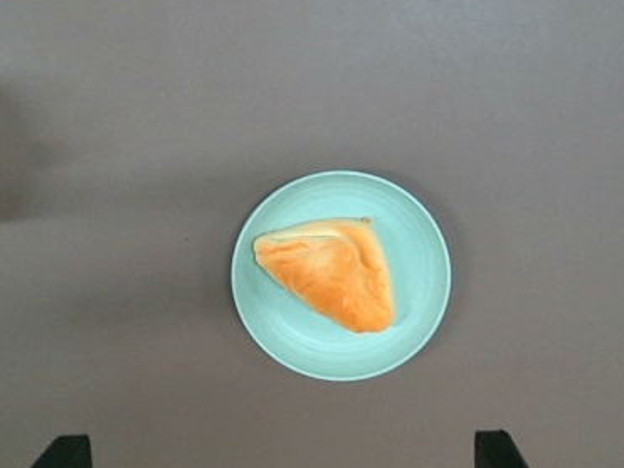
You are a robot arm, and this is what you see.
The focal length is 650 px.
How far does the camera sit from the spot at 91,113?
59.1 cm
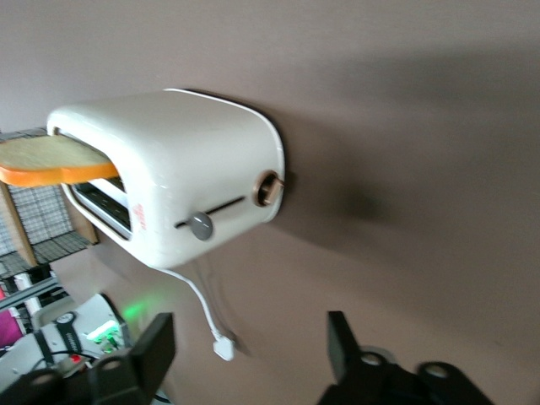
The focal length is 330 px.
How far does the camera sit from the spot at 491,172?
23.7 cm
